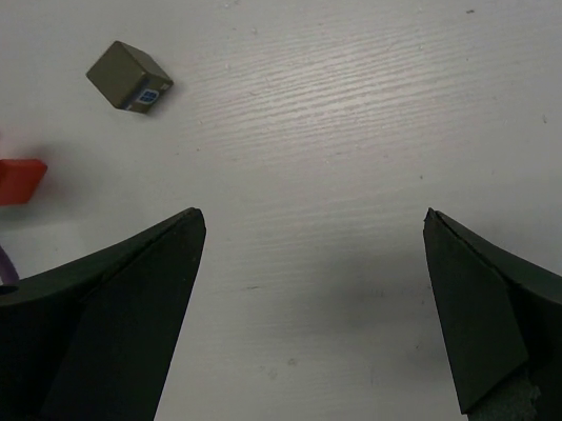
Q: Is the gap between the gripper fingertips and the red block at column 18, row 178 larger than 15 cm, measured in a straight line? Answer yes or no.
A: yes
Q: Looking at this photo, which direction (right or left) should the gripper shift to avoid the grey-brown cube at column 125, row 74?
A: right
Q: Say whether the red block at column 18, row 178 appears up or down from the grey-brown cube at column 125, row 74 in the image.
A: down
